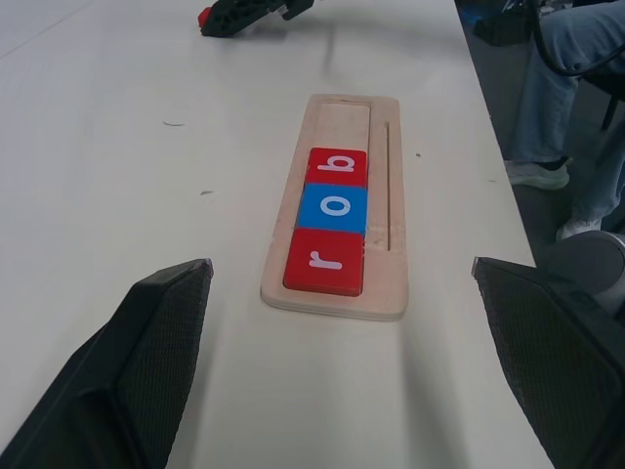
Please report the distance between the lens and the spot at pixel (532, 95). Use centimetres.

Looks like 99.2 centimetres.

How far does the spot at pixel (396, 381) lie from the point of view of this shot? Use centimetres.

It's 14.4 centimetres away.

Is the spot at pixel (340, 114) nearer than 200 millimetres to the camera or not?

no

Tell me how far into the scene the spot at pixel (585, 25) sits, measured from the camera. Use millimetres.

969 millimetres.

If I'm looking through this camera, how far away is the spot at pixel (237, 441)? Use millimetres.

Looks like 130 millimetres.

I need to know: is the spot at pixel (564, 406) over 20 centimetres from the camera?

no

